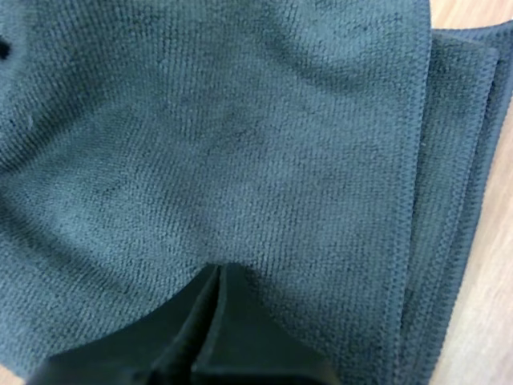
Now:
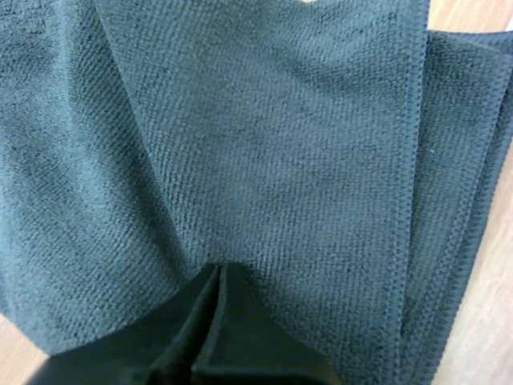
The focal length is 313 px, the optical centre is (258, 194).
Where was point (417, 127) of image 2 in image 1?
[419, 129]
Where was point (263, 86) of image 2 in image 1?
[263, 85]
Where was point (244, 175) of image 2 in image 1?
[244, 174]
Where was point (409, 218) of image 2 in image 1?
[409, 218]
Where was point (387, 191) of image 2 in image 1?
[388, 191]
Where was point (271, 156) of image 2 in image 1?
[272, 155]
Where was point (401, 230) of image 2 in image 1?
[401, 229]
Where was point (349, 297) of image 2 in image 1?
[348, 295]
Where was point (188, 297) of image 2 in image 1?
on the gripper
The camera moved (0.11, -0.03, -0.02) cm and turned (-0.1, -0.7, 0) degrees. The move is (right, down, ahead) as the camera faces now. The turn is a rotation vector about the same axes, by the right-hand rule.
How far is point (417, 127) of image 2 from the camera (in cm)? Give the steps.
In image 1: (419, 129)
Lens distortion: small
Without the rotation = (419, 129) rotated by (0.1, 0.7, 0) degrees = (424, 128)
Parallax in x = 424 - 417 = 7 px, too small to triangulate
Depth ≈ 10.7 cm
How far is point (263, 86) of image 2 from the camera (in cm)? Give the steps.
In image 1: (263, 85)
Lens distortion: small
Without the rotation = (263, 85) rotated by (0.1, 0.7, 0) degrees = (267, 84)
Parallax in x = 267 - 263 = 4 px, too small to triangulate
Depth ≈ 12.0 cm
